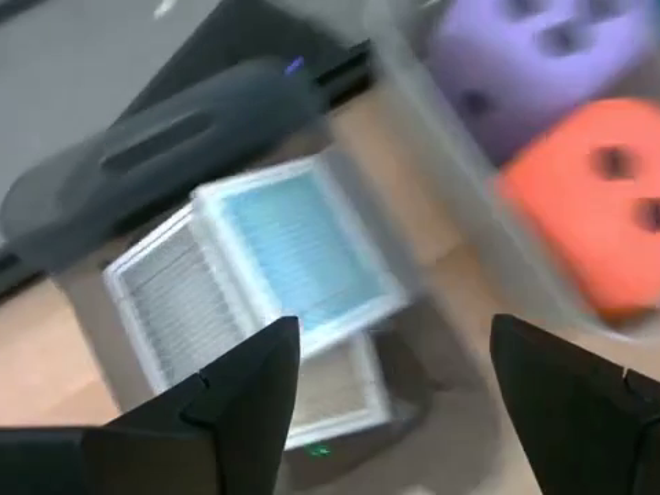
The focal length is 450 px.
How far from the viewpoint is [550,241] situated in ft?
0.583

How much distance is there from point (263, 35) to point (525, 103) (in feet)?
0.555

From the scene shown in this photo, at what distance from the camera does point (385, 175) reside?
268 mm

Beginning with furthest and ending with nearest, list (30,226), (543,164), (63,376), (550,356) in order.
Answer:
(63,376), (30,226), (543,164), (550,356)

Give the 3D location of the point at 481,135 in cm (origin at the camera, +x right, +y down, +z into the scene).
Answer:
(8.3, -6.1, 23.8)

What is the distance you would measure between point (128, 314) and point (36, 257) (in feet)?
0.179

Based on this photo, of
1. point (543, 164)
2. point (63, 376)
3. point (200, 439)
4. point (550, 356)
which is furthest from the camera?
point (63, 376)

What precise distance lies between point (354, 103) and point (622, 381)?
9.47 inches

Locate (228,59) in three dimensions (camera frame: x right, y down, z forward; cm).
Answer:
(-6.2, -11.6, 27.8)

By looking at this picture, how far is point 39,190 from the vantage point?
0.667 ft

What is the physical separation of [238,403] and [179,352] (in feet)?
0.501

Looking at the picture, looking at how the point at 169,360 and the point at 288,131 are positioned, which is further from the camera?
the point at 288,131

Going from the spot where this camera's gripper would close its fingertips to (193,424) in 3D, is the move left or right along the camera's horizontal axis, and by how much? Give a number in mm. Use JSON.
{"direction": "left", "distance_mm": 33}

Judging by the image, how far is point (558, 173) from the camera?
6.92 inches

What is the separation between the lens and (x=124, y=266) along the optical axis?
0.229 meters

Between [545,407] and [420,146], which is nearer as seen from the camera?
[545,407]

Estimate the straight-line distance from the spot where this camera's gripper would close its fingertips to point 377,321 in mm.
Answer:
92

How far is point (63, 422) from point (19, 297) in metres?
0.074

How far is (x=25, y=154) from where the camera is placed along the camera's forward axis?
27.3 centimetres

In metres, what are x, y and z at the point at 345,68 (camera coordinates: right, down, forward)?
(0.010, -0.108, 0.268)

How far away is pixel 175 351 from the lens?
0.207 metres

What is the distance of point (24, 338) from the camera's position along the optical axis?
0.249 metres

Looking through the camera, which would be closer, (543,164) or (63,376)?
(543,164)

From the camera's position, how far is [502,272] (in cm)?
23.3

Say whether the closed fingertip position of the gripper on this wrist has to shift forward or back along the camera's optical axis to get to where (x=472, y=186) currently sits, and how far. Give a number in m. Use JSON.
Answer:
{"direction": "forward", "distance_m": 0.083}

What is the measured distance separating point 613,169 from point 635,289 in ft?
0.159

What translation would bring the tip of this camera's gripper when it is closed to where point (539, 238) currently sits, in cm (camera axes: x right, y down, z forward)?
(7.2, -2.4, 7.2)
